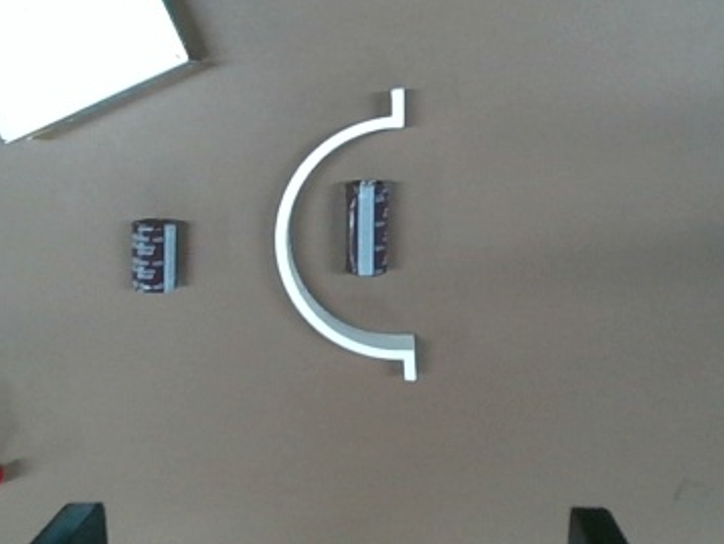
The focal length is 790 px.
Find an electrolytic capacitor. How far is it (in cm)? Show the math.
Location: (369, 195)
Edge pixels: (368, 180), (368, 276)
Apparent span = 276 - 180 = 96 px
True span ≈ 6.3 cm
Depth = focal length · true span / apparent span = 790 · 6.3 / 96 = 51.8 cm
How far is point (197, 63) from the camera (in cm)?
52.3
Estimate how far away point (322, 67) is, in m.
0.53
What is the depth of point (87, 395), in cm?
57.2
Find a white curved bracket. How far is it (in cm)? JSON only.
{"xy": [395, 346], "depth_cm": 55.0}
